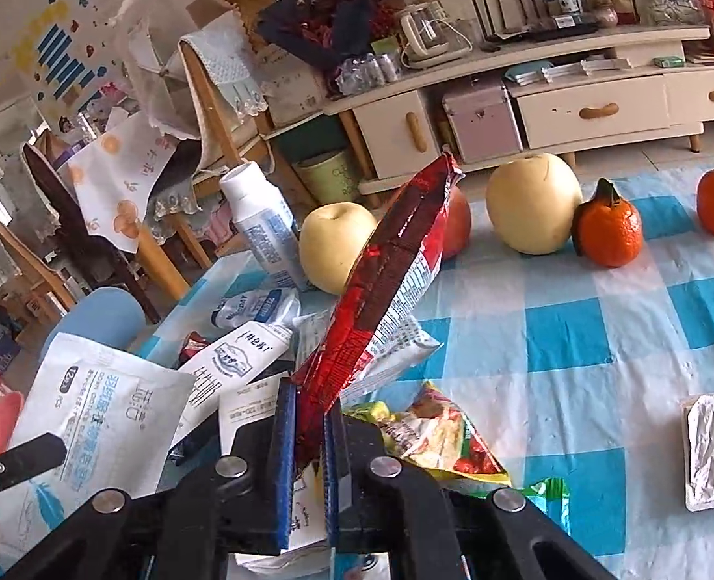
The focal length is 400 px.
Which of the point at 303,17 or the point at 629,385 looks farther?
the point at 303,17

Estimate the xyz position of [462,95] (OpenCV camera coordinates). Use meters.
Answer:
(0.350, -0.611, 1.128)

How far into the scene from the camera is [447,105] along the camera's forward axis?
115.4 centimetres

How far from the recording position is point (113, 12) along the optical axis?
1417 mm

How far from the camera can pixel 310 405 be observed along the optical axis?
11.7 centimetres

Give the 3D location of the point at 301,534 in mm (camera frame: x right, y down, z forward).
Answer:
(-21, 107, 149)

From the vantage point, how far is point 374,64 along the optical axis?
1.16m

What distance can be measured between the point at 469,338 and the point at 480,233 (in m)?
0.13

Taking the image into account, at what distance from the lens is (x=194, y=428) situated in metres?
0.26

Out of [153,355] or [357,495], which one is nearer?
[357,495]

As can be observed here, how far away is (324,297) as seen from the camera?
374 mm

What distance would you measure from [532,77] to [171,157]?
52.91 inches

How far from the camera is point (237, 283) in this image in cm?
47.3

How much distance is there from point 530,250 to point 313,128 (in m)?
1.32

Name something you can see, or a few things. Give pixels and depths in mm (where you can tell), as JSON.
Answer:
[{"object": "red snack bag", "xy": [380, 279], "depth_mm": 120}, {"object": "white printed pouch", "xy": [100, 435]}, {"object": "yellow wrapper", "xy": [437, 435], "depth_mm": 171}, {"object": "TV cabinet", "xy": [573, 105], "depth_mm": 1039}]

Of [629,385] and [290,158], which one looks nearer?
[629,385]

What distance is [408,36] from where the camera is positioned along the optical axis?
108.6 cm

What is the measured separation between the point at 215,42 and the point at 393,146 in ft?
2.40
